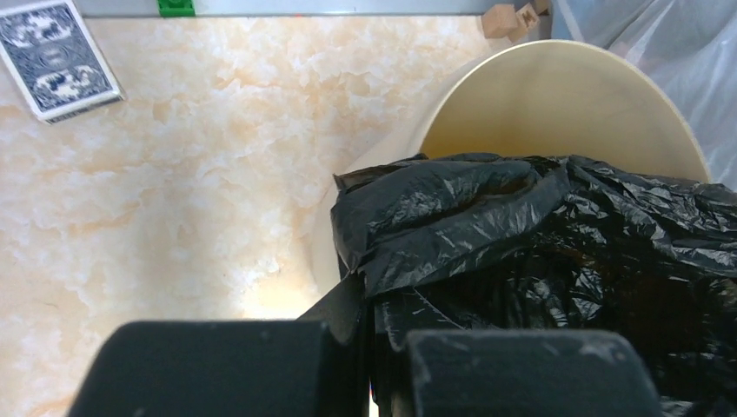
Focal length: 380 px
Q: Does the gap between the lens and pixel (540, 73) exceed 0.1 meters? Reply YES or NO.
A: YES
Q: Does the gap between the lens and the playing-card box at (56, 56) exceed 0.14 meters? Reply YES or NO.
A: YES
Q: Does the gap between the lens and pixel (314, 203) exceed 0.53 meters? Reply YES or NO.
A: NO
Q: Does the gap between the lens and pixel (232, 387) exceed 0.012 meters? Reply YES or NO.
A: YES
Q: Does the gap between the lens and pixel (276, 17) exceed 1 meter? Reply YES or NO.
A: NO
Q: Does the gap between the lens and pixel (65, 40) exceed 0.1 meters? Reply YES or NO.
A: YES
